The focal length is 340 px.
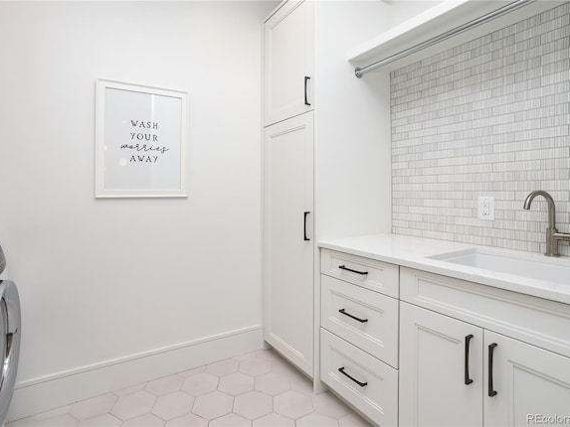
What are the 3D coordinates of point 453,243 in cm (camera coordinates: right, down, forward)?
(88, 16, 180)

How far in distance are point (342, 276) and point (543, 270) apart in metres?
0.83

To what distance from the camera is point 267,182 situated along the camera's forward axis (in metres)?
2.32

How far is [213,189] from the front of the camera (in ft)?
7.27

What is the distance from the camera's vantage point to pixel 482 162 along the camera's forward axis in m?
1.69

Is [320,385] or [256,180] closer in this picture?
[320,385]

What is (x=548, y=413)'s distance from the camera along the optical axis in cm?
100

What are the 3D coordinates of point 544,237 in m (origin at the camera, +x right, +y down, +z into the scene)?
(1.12, 0.10, 1.49)

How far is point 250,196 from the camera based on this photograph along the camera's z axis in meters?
2.36

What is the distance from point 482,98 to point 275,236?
1381 millimetres

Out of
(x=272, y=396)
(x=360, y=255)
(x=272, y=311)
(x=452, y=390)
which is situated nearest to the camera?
(x=452, y=390)

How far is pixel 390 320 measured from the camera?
1.46 meters

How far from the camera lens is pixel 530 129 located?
1522 mm

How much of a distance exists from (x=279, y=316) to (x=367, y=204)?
3.06 ft

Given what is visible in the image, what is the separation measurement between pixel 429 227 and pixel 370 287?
0.65 meters

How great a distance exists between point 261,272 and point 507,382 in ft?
5.23

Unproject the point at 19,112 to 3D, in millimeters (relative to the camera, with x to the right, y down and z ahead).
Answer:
(-1339, -509, 1648)

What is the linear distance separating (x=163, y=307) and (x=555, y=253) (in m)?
2.02

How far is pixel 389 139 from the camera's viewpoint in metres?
2.15

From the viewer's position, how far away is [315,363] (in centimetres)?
189

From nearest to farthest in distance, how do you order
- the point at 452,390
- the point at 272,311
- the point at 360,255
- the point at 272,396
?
the point at 452,390, the point at 360,255, the point at 272,396, the point at 272,311

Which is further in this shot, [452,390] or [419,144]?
[419,144]

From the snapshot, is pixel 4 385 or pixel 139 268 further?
pixel 139 268
